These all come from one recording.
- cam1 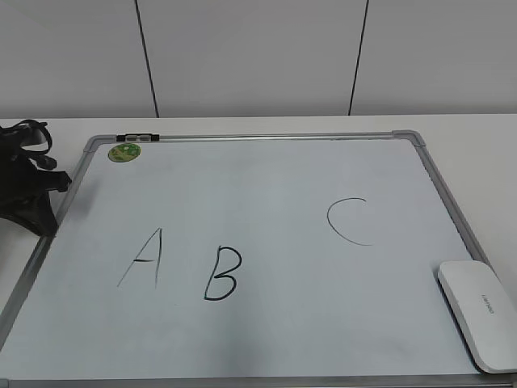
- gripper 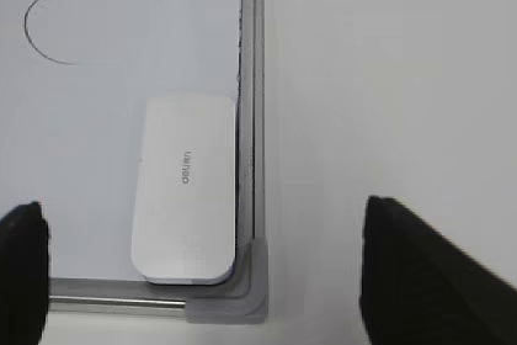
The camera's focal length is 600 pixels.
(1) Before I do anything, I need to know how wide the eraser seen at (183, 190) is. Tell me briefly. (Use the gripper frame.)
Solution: The real-world width of the eraser seen at (183, 190) is close to 6.2 cm.
